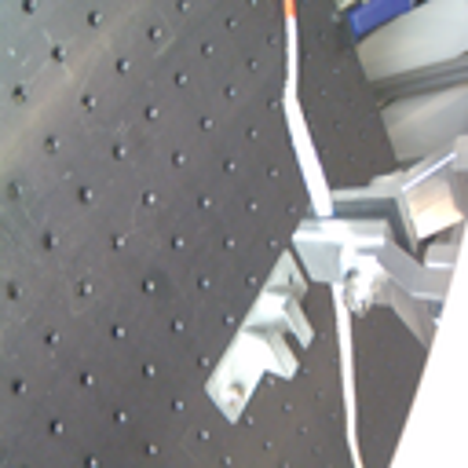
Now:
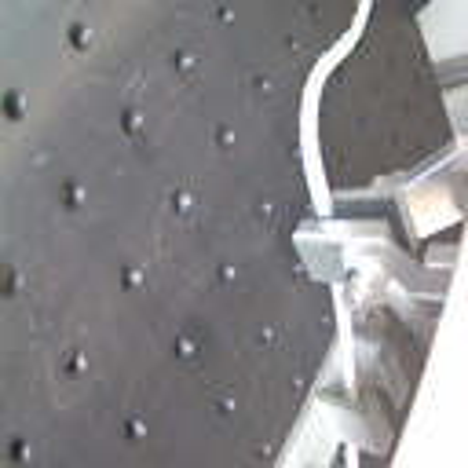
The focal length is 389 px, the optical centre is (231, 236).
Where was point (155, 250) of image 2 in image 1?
[132, 227]
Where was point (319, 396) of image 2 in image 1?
[246, 332]
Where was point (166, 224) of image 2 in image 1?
[139, 212]
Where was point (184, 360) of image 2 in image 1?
[148, 294]
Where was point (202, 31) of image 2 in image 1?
[164, 91]
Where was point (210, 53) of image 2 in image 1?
[169, 105]
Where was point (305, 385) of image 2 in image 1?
[236, 323]
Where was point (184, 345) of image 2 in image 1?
[149, 285]
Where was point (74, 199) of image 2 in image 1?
[86, 196]
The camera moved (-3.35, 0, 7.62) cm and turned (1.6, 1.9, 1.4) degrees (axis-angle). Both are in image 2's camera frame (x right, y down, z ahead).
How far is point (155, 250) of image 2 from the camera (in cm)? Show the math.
In image 1: (132, 227)
Lens distortion: small
Corrected for the turn = (132, 227) rotated by (-1.6, -1.9, -1.4) degrees = (118, 240)
Parallax in x = 118 - 155 = -37 px
Pixels from centre = 118 - 231 = -113 px
Depth = (focal length * move right - pixels from centre * move ahead) / parallax = (389 * (-3.35) - (-113) * 7.62) / (-37) = (-1303.15 - (-861.06)) / (-37) = -442.09 / (-37) = 11.9 cm
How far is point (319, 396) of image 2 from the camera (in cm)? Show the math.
In image 1: (246, 332)
Lens distortion: too large to triangulate
Estimated depth ≈ 14.8 cm
